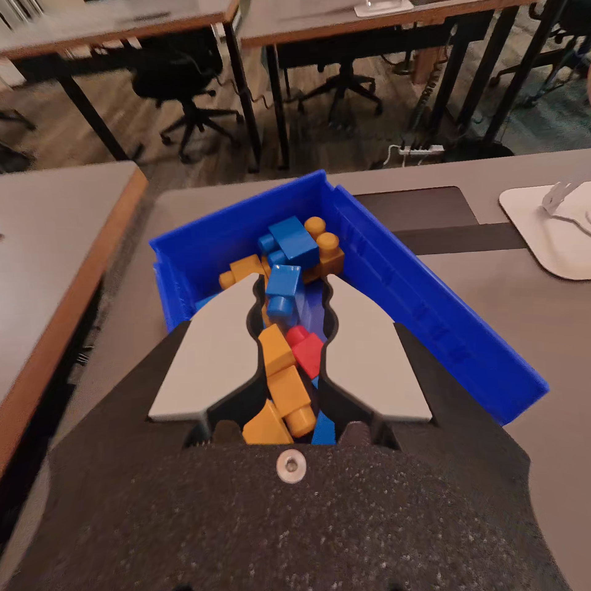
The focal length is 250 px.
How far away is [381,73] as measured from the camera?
7.444 ft

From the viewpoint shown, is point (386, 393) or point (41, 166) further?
point (41, 166)

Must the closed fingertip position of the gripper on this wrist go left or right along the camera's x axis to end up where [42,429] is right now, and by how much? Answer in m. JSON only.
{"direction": "left", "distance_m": 0.274}

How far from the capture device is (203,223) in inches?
10.65

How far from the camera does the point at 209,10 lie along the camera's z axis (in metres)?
1.041

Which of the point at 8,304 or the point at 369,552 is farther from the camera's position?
the point at 8,304

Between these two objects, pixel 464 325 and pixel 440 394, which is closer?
pixel 440 394

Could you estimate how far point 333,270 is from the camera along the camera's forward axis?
319 millimetres

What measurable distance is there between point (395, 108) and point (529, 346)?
2294 mm

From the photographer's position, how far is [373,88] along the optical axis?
2.060 m

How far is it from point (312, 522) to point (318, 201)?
1.054 feet

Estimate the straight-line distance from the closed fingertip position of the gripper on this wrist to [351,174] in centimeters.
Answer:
38.1

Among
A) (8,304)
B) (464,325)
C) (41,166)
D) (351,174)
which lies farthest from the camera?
(41,166)

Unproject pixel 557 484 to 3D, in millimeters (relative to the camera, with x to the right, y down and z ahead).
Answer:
(216, 156, 205)

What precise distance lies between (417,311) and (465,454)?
19.4 centimetres

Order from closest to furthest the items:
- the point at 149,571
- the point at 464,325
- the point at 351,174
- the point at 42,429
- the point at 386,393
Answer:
the point at 149,571 < the point at 386,393 < the point at 464,325 < the point at 42,429 < the point at 351,174

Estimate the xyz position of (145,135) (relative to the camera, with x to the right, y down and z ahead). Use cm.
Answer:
(-130.7, -139.6, 216.4)

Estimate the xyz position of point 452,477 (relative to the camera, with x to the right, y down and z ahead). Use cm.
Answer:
(3.3, 3.8, 5.1)

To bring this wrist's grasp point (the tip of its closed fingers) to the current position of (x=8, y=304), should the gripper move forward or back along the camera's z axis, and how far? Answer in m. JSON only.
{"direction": "forward", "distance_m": 0.149}

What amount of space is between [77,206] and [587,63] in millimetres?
2932

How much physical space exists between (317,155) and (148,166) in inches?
50.86

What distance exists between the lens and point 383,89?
2.097 m

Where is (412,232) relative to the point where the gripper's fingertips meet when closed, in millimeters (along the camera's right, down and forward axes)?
(171, -83, 218)

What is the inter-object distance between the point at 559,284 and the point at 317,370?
1.018 feet

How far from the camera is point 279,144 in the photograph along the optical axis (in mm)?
1840

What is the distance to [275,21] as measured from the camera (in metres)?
1.138

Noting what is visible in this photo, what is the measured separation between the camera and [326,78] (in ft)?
7.745
